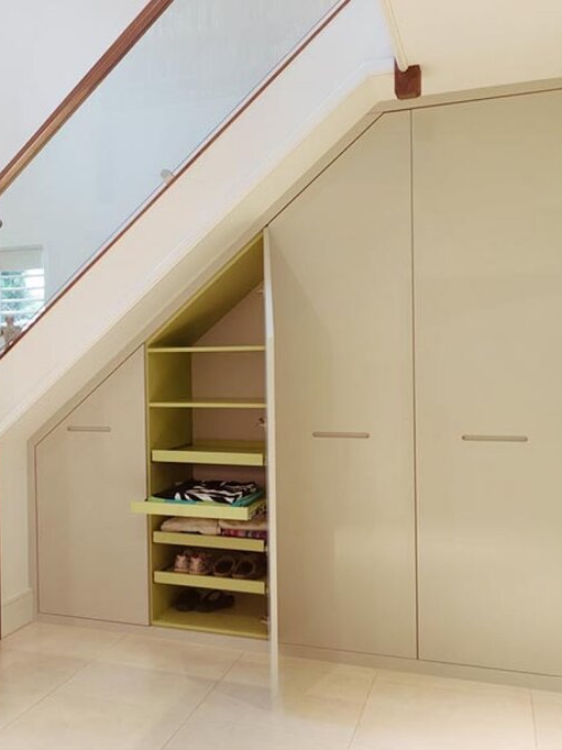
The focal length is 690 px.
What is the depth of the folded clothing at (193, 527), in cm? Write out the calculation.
Opposite edges: (161, 524), (220, 528)
Real size ≈ 28.0 cm
Apparent size = √((220 - 161)² + (528 - 524)²) = 59 px
Distance from the camera = focal length × real size / apparent size = 690 × 28.0 / 59 = 327.5 cm
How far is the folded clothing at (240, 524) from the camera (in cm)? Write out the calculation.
Opposite edges: (218, 523), (267, 523)
Real size ≈ 22.4 cm
Apparent size = 267 - 218 = 49 px
Distance from the camera = focal length × real size / apparent size = 690 × 22.4 / 49 = 315.4 cm
